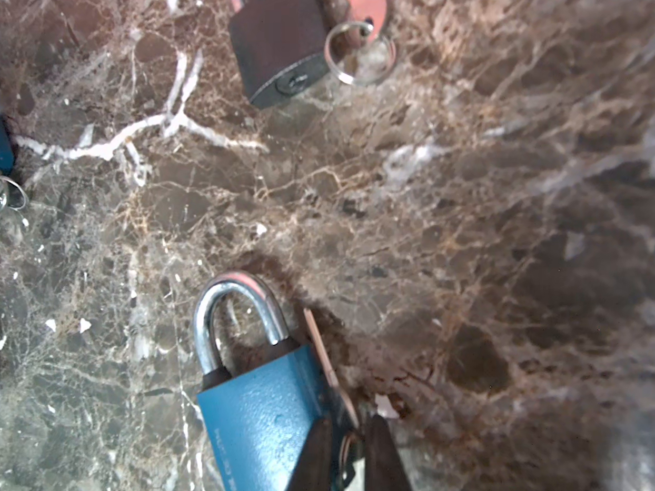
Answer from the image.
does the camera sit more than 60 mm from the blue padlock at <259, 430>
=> yes
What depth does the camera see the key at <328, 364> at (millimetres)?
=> ~113 mm
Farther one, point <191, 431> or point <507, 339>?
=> point <191, 431>
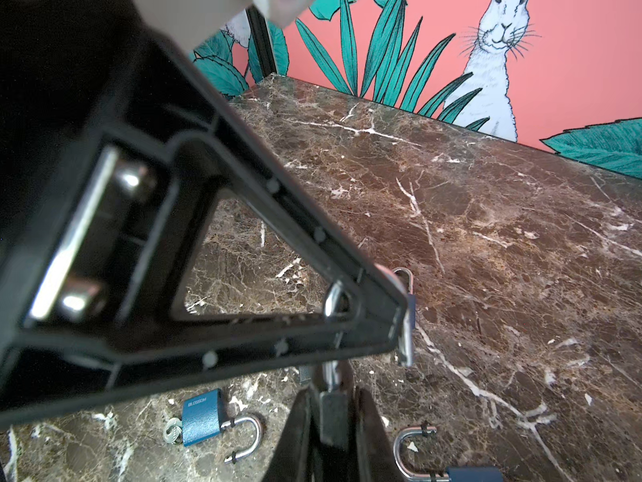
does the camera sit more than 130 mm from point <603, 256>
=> yes
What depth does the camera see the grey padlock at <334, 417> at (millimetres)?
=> ~71 mm
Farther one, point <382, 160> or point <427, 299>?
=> point <382, 160>
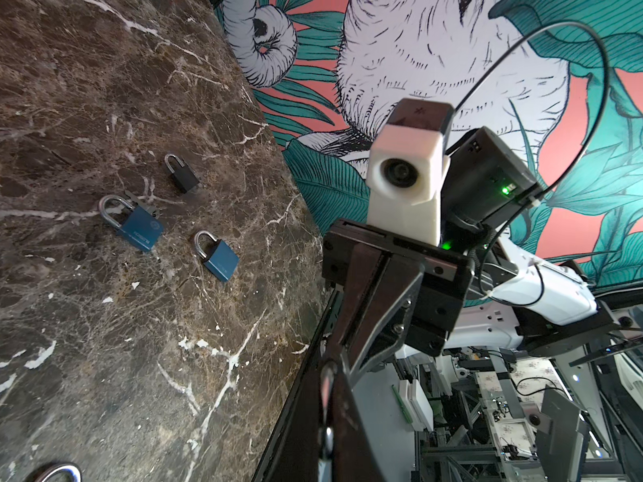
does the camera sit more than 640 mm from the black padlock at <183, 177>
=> no
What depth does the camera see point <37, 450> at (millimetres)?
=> ~196 mm
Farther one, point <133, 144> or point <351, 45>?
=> point <351, 45>
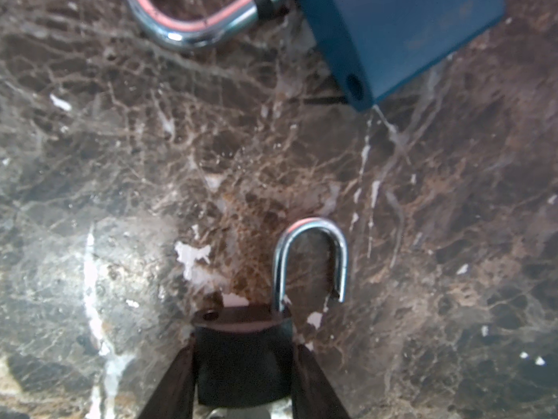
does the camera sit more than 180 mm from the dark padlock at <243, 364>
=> no
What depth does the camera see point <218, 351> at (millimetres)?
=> ~79 mm
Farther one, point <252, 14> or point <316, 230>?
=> point <316, 230>
